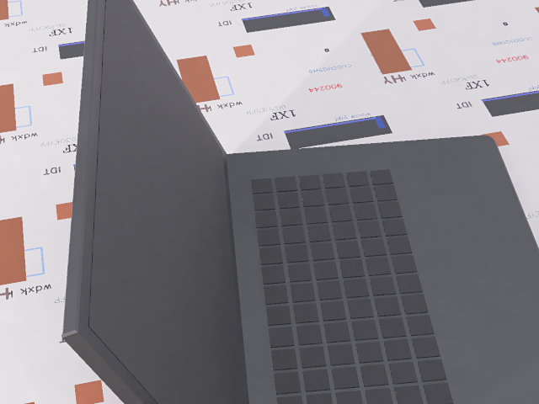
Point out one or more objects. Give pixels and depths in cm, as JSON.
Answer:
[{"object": "laptop", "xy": [285, 255], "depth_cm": 72.5}]

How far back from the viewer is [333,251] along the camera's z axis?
726mm

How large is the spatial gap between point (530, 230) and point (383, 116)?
0.593 ft

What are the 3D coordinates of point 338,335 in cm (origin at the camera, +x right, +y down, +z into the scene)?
(4.7, 9.0, 66.9)

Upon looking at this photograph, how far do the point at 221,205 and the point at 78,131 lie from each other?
0.214 metres

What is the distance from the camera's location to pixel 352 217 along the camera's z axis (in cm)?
75.3

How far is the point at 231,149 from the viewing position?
83.2 cm

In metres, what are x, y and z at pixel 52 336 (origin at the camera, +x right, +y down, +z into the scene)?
(-0.151, 0.094, 0.689)

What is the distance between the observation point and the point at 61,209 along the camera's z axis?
0.782 meters

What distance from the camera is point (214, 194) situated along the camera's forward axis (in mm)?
727

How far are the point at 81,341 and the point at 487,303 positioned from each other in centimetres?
34.4

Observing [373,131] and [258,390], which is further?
[373,131]

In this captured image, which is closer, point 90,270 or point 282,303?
point 90,270

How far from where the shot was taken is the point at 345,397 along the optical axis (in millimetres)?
632

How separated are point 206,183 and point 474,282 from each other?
0.670 feet

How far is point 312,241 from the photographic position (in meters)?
0.734

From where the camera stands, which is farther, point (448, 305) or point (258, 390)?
point (448, 305)

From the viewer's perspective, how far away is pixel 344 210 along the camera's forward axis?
757 mm
